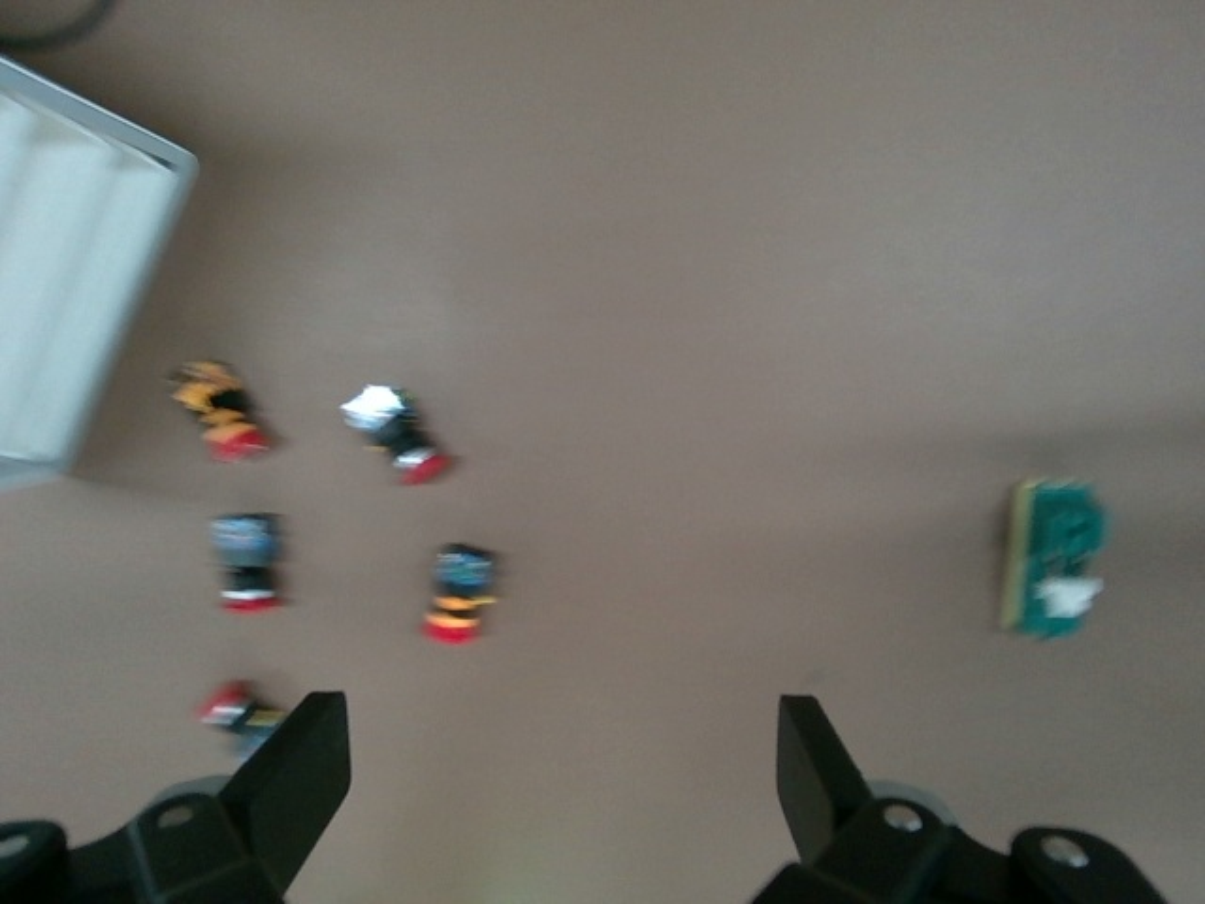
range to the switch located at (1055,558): 561 millimeters
